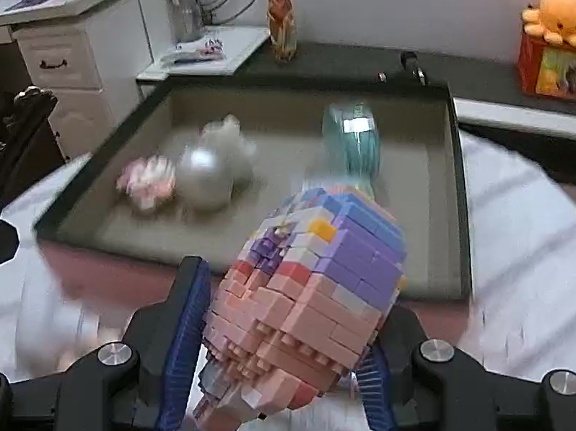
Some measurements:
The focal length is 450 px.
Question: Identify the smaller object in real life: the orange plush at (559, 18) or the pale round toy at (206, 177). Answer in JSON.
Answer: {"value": "pale round toy"}

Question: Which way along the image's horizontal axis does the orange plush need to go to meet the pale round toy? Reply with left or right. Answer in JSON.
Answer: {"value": "left"}

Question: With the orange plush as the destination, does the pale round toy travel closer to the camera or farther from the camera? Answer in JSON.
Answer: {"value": "farther"}

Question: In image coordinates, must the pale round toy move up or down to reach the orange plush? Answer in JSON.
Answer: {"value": "up"}

